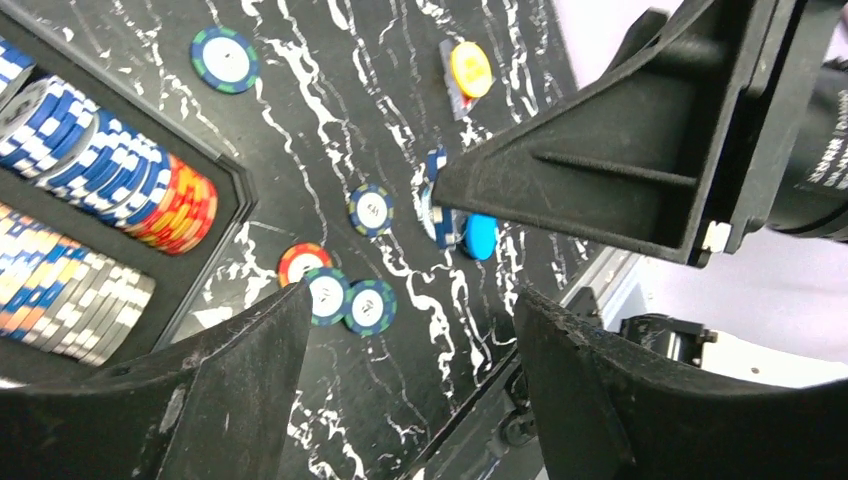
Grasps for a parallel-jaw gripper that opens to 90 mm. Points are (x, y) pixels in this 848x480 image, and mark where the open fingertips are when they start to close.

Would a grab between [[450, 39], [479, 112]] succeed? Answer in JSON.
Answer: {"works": true}

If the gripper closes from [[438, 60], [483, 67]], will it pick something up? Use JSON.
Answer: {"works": true}

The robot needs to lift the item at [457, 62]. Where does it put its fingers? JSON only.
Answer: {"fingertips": [[449, 37], [478, 114]]}

